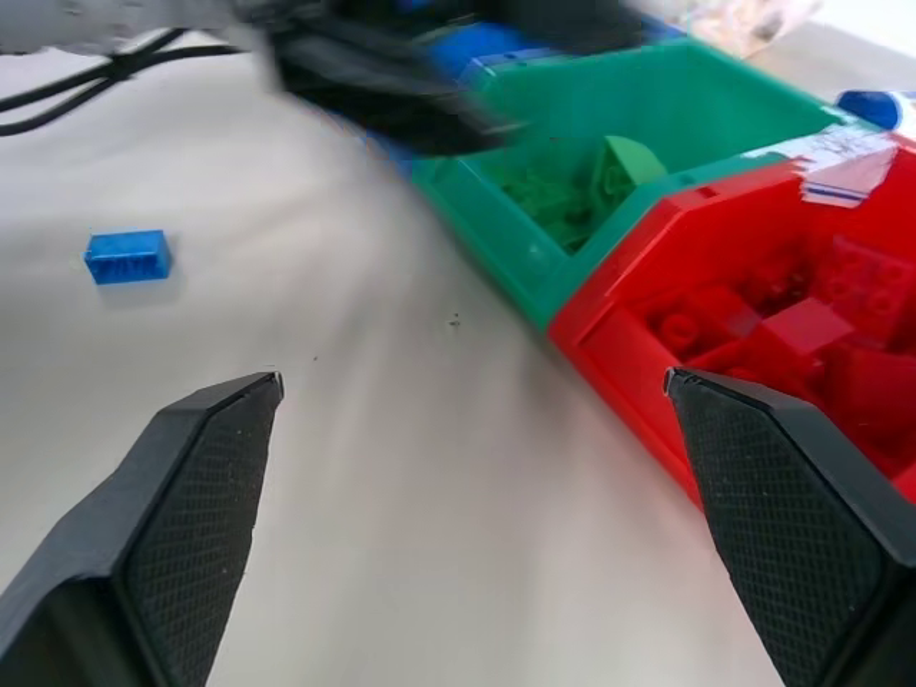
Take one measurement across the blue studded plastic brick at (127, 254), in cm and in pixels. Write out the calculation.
Physical size ≈ 2.1 cm
Opposite edges: (125, 233), (130, 280)
Size in the image = sqrt((130 - 125)^2 + (280 - 233)^2) = 47 px
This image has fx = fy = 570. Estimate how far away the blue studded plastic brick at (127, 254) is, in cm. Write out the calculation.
Depth = focal length * physical size / size in the image = 570 * 2.1 / 47 = 25.5 cm
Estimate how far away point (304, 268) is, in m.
0.29
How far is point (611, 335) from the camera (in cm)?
21.5
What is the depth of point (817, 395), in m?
0.21
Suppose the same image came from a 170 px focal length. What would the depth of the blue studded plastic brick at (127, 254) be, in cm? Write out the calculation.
Depth = focal length * physical size / size in the image = 170 * 2.1 / 47 = 7.6 cm
